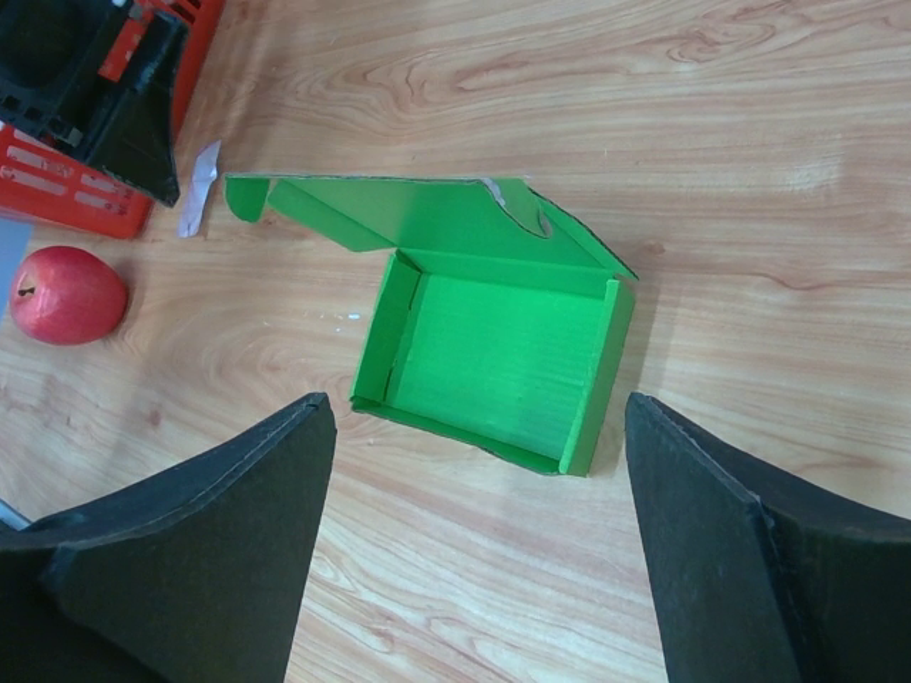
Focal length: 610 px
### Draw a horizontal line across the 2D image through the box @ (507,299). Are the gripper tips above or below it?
Below.

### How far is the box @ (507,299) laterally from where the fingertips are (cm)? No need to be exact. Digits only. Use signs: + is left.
-2

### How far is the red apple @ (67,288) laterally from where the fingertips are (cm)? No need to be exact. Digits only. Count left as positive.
31

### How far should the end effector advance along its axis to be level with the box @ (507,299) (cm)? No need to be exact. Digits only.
13

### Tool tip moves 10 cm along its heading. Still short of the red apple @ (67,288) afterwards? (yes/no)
Yes.

